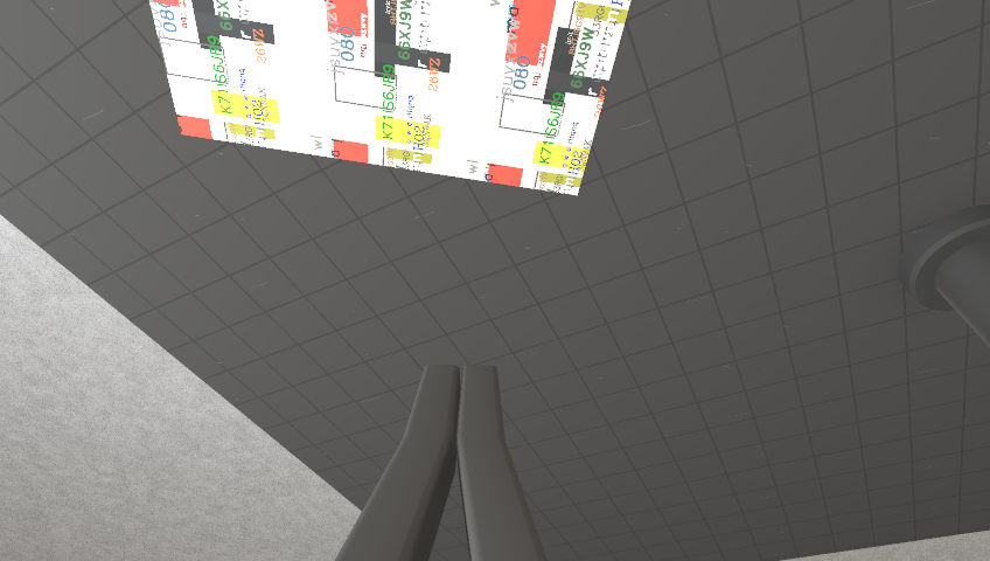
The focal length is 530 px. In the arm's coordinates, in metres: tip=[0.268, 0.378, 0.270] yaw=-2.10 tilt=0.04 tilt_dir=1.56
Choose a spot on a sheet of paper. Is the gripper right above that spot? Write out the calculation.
Sheet of paper: pixel (399, 81)
Spot straight below the gripper: (505, 49)
Offset right in the picture ≈ -0.071 m
Offset up in the picture ≈ -0.021 m
Picture right, in the arm's axes = (cos(yaw), sin(yaw)) = (cos(-2.10), sin(-2.10)) = (-0.505, -0.863)
Picture up, in the arm's axes = (-sin(yaw), cos(yaw)) = (0.863, -0.505)
Move = offset right · picture right + offset up · picture up = -0.071 · (-0.505, -0.863) + (-0.021) · (0.863, -0.505) = (0.018, 0.072) m
New position = tip + move = (0.268, 0.378) + (0.018, 0.072) = (0.286, 0.450) m
Length of the move = √(0.018² + 0.072²) = 0.074 m
Lined up (within 0.02 m)? 0.074 ≥ 0.02, so no
